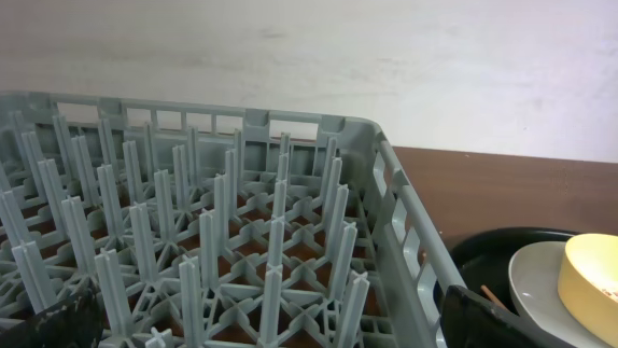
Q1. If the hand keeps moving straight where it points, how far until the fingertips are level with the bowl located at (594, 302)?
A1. 0.137 metres forward.

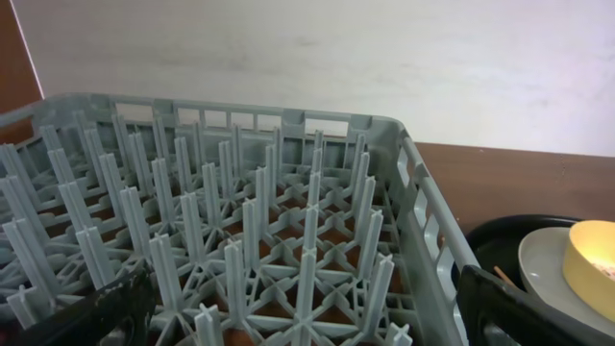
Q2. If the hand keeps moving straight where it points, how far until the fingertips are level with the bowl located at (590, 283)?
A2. 0.139 metres forward.

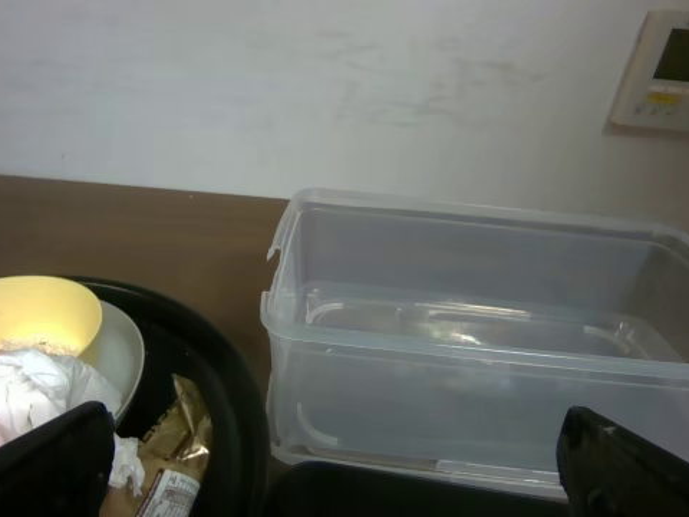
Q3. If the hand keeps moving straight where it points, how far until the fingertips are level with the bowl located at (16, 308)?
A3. 0.204 metres forward.

